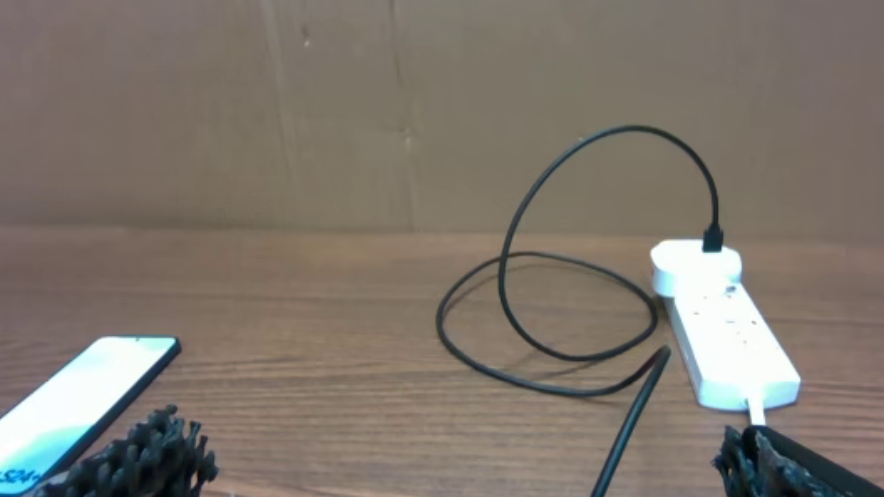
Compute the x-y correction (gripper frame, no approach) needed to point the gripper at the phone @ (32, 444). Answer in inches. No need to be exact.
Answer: Left by 11 in and down by 7 in.
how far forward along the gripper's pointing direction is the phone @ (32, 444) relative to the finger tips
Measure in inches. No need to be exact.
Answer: 8 in.
